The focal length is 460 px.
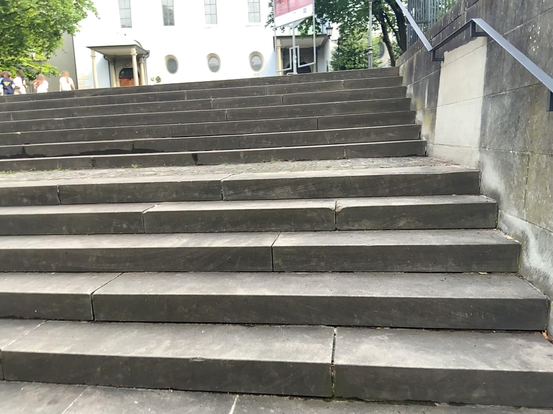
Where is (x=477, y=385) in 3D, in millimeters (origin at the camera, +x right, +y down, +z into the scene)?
(752, 655, 1685)

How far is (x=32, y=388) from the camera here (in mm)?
1995

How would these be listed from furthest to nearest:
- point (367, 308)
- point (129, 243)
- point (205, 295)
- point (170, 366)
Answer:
point (129, 243) > point (205, 295) > point (367, 308) > point (170, 366)

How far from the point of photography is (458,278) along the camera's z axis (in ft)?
7.07

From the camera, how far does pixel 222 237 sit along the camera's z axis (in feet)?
8.99

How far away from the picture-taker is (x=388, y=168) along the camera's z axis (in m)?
3.07

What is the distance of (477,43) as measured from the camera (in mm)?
2842

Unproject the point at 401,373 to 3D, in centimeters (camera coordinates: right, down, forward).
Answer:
(49, 62, 173)

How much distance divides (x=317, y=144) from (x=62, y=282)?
9.04 feet

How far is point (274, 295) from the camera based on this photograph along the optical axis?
2113 millimetres

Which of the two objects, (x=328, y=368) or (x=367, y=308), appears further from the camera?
(x=367, y=308)

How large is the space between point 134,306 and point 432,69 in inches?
126

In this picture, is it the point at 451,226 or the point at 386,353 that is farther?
the point at 451,226

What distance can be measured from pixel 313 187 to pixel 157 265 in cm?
112

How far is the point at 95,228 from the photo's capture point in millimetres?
2992

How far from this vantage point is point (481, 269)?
2230mm

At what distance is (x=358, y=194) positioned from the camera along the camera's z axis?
2.88 m

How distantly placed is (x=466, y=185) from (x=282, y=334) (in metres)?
1.48

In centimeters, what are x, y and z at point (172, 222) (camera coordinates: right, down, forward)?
(-64, 10, 296)

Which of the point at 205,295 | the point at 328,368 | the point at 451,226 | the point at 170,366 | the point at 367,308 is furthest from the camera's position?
the point at 451,226

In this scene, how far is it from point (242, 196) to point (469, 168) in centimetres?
146

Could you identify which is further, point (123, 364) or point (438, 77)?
point (438, 77)

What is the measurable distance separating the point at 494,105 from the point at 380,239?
98cm
